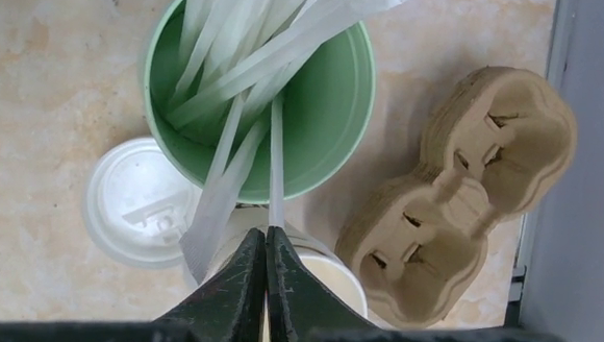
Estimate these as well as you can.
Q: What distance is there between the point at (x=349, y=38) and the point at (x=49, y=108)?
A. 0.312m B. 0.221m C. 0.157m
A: B. 0.221m
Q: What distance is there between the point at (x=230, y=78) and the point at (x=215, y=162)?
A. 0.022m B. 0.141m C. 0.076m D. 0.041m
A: D. 0.041m
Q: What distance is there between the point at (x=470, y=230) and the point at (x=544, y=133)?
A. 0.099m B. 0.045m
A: A. 0.099m
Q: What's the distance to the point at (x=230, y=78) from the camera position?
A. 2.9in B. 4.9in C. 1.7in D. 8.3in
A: D. 8.3in
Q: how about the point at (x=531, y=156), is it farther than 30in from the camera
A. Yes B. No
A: B. No
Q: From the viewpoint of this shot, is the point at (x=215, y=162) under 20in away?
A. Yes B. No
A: A. Yes
